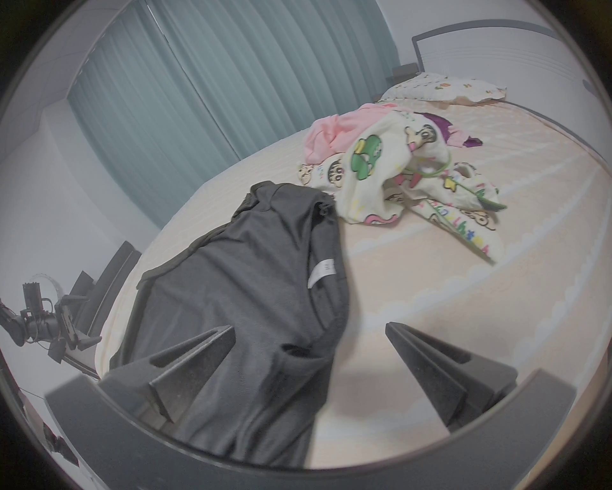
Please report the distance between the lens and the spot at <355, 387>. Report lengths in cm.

The depth is 9.2 cm.

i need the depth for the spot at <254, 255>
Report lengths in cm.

Its depth is about 23.6 cm.

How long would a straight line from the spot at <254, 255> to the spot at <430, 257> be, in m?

About 0.218 m.

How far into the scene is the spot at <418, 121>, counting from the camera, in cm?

I'd say 12.7 cm.

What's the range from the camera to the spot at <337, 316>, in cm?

Maybe 13.2 cm.

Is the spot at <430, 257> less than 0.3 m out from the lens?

Yes.

